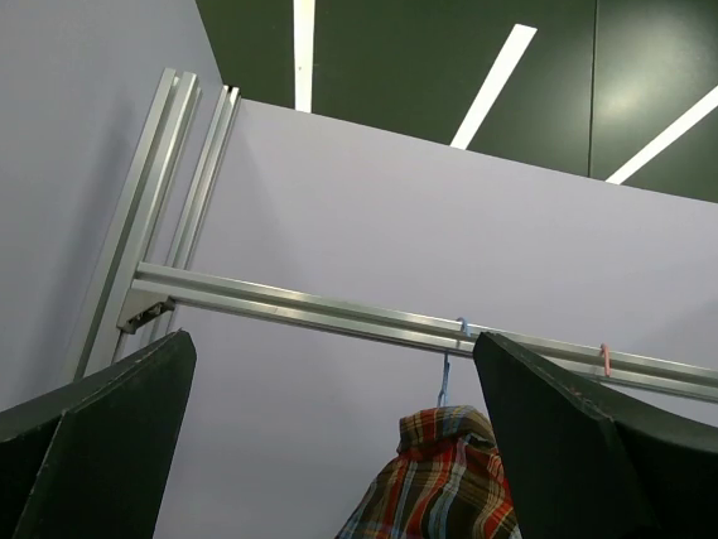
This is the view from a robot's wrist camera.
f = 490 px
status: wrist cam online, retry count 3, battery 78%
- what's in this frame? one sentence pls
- A plaid garment hangs from a horizontal metal rail in front of a pale wall, with two dark gripper fingers at the bottom of the view.
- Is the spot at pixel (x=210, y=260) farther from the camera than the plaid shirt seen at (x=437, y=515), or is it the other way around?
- The spot at pixel (x=210, y=260).
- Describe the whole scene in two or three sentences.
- The camera looks up at a metal profile frame with a horizontal rail, set against pale grey-lilac walls. A piece of clothing hangs on a blue hanger, and a pink hook sits further right on the rail. Above is a dark green ceiling with white strips, and two dark gripper fingers poke in from below.
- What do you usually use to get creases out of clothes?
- An iron
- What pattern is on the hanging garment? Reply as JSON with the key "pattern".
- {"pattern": "plaid"}
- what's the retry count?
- 3
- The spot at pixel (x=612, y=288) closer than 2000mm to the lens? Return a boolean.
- True
